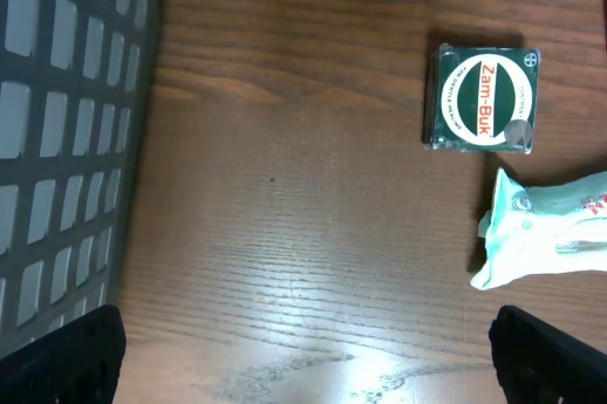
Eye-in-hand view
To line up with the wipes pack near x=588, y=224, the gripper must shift right.
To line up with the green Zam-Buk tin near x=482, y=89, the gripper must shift right.
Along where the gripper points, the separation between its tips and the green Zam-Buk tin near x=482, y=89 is 0.17 meters.
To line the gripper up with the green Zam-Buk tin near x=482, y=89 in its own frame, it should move 0.11 meters right and 0.03 meters up.
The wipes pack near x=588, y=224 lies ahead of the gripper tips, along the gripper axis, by 0.12 meters.
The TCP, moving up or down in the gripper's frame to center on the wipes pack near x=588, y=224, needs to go 0.04 meters down.
